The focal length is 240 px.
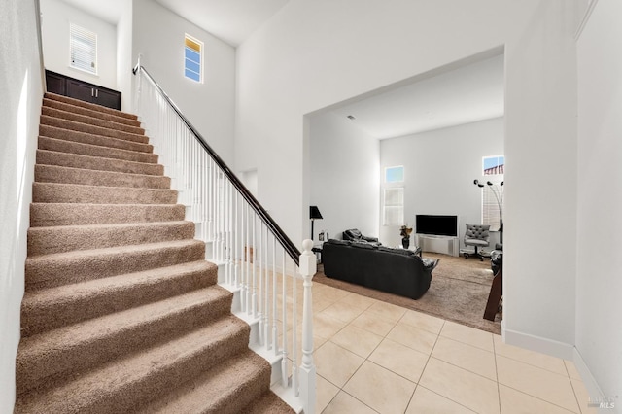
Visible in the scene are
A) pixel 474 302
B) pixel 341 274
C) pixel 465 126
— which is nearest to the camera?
pixel 474 302

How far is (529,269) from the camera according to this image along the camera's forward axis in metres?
2.49

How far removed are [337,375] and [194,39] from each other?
7.24 meters

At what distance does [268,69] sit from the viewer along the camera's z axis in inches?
214

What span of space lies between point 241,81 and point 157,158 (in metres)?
3.67

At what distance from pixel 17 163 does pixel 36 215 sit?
43.0 inches

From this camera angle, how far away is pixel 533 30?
8.15ft

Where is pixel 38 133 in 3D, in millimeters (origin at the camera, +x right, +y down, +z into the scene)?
(-3014, -811, 2621)

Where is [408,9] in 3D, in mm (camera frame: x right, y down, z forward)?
(1369, -2771, 3322)

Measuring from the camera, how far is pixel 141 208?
8.27 ft

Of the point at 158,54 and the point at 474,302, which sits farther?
the point at 158,54

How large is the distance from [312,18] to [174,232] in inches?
182

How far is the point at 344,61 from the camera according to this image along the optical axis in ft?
13.2

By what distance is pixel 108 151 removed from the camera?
3.05 metres

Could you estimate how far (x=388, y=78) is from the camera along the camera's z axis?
3.50 metres

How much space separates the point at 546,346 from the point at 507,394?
94 cm

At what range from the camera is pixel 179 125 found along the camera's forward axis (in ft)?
10.2

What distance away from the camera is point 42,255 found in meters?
1.77

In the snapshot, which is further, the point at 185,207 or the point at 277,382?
the point at 185,207

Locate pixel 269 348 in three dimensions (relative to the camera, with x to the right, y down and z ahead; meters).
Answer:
(-0.33, 1.14, 1.92)

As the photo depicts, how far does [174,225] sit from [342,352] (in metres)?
2.16

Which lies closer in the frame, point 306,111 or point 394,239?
point 306,111

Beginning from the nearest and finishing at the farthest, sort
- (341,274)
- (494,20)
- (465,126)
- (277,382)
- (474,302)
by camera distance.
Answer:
(277,382) < (494,20) < (474,302) < (341,274) < (465,126)
